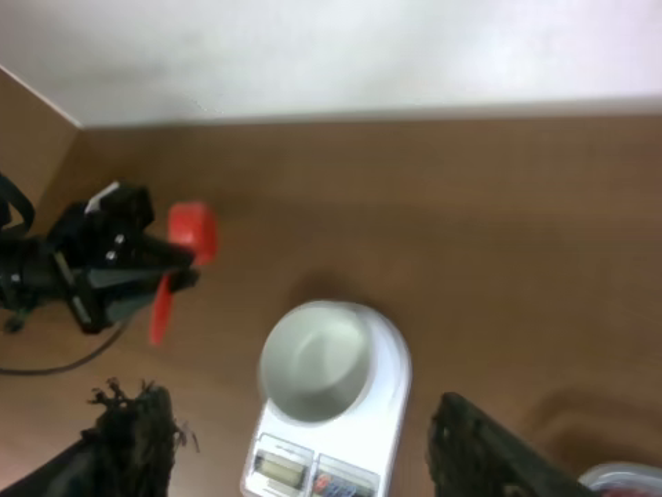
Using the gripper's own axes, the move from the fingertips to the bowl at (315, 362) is 0.2 in to the right, 9.5 in down and 12.4 in forward.
